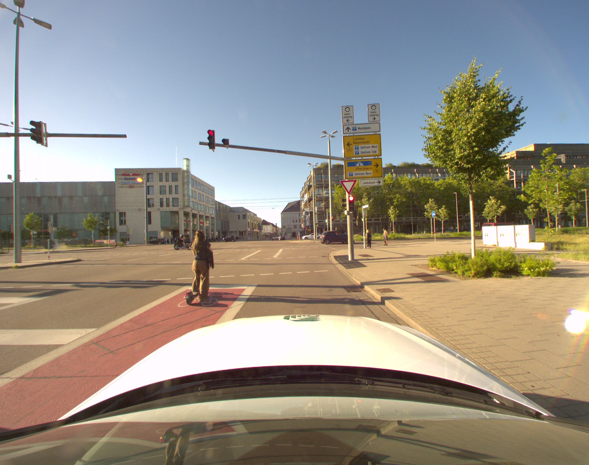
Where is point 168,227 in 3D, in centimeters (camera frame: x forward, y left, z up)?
(6172, 3636, 95)

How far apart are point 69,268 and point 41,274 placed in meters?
1.66

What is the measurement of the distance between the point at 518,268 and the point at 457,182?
310 cm

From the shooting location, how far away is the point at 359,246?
818 inches

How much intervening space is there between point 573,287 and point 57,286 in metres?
13.2

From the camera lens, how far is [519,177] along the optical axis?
69.6 m

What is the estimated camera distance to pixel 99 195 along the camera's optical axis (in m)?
60.4

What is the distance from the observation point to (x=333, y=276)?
7.44 m

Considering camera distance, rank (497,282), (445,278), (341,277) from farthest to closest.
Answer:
(341,277), (445,278), (497,282)

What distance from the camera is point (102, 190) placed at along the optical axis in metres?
60.1

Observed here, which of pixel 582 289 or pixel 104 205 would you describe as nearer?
pixel 582 289

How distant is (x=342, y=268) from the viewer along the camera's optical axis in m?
8.87

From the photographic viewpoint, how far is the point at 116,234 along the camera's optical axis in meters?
60.0

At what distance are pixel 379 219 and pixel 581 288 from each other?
66.7m

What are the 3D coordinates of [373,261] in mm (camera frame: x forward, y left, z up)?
(10201, -3456, -1406)

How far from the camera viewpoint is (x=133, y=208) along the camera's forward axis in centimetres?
6057

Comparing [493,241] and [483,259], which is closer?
[483,259]

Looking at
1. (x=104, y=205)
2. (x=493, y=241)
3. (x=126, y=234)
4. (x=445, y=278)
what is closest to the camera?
(x=445, y=278)

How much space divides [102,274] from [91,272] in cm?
106

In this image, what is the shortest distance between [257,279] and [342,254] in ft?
26.7

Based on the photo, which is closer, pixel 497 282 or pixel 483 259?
pixel 497 282

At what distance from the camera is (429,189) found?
55.8 m

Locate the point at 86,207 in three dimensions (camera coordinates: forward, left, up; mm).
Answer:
(59724, 57383, 6457)
